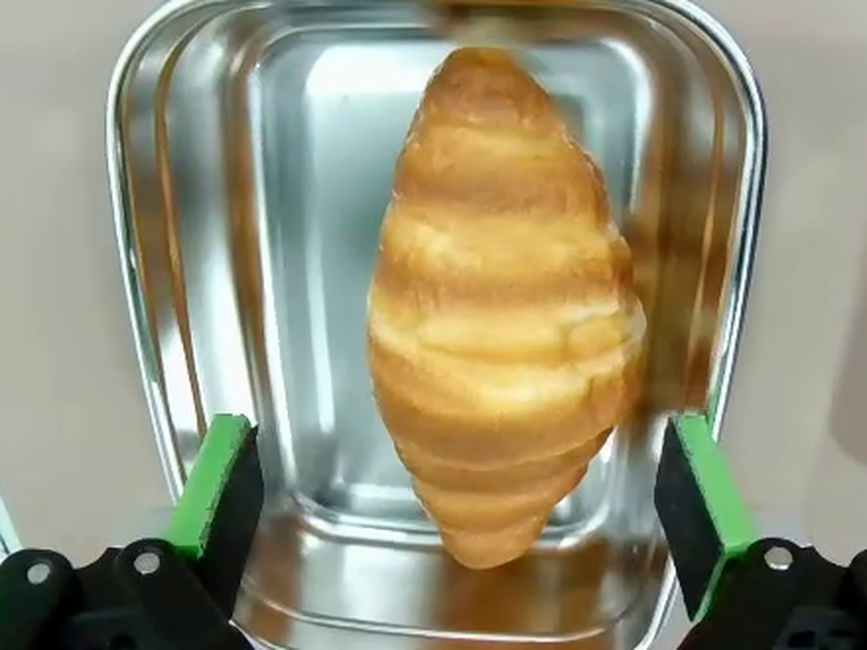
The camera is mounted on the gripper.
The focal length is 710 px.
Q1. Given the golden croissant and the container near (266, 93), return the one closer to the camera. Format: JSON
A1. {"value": "golden croissant"}

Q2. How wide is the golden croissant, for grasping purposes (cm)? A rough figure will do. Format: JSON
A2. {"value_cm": 6}

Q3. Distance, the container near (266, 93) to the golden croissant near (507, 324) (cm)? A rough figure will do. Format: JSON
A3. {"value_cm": 9}

